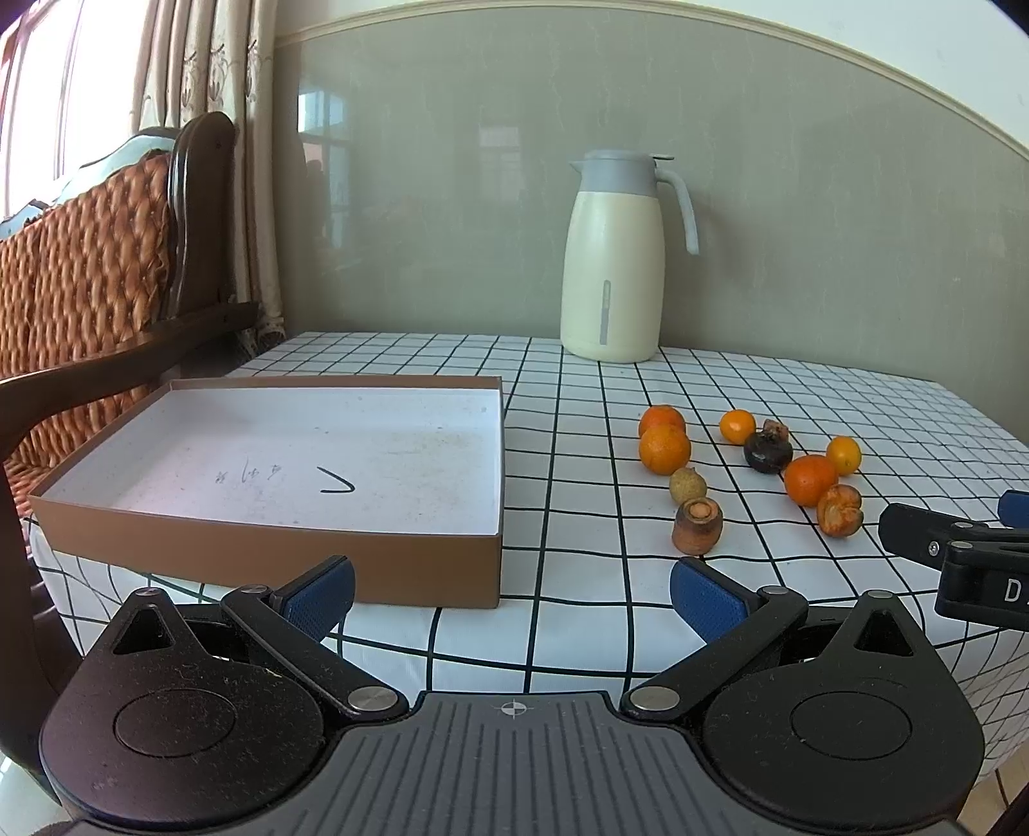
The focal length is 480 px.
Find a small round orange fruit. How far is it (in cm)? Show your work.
Location: (666, 445)
Edge pixels: (642, 463), (685, 434)
Apparent size = sqrt((685 - 642)**2 + (463 - 434)**2) = 52 px
True size ~ 3.8 cm
Depth = focal length * true size / apparent size = 480 * 3.8 / 52 = 35.1 cm
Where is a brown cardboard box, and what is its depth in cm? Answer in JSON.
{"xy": [226, 480], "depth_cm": 31.4}
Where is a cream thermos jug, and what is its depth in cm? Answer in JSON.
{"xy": [612, 294], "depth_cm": 54.9}
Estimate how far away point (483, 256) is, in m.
0.682
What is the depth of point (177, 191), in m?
0.503
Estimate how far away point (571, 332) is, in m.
0.600
